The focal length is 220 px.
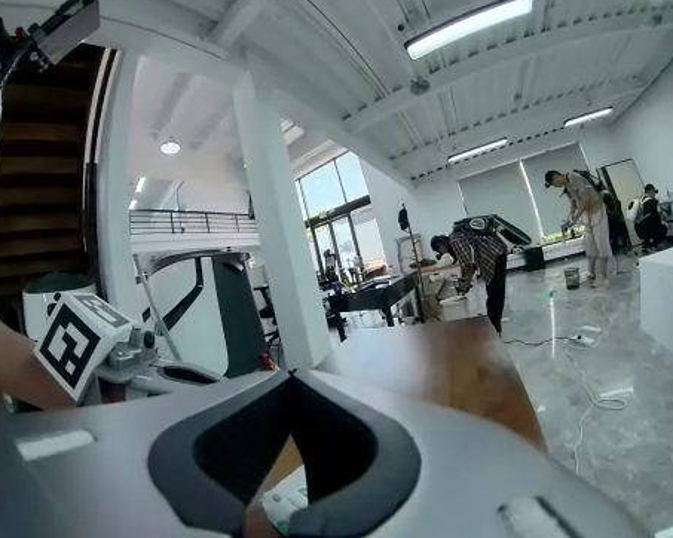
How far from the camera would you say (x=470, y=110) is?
9.440 feet

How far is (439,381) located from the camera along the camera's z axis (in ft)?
1.737

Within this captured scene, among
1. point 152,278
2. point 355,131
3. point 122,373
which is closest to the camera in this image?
point 122,373

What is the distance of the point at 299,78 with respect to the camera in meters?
1.772

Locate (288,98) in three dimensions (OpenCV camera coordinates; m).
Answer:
(-0.381, -1.572, 1.730)

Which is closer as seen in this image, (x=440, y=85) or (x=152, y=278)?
(x=152, y=278)

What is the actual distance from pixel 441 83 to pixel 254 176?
2.286 meters

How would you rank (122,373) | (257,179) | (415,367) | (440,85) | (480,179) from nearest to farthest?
(122,373), (415,367), (257,179), (440,85), (480,179)

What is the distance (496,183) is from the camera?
14.515 feet

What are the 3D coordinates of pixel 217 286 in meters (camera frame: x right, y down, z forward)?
(-0.750, 0.115, 1.293)

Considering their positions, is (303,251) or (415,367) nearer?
(415,367)

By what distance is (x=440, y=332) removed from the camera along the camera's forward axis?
85.1 centimetres

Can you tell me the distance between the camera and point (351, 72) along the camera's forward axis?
1.858 metres

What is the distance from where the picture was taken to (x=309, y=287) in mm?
1334

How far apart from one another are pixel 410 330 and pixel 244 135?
157.7cm

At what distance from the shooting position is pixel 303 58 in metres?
1.547

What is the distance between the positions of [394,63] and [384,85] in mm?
328

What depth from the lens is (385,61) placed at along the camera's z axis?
1.778 metres

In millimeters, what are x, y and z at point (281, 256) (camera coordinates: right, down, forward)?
(-317, -73, 1273)

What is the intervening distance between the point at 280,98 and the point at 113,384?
2.311 m

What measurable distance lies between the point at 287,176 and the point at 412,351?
1221 mm

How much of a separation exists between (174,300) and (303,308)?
0.768 m

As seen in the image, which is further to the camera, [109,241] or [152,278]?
[152,278]
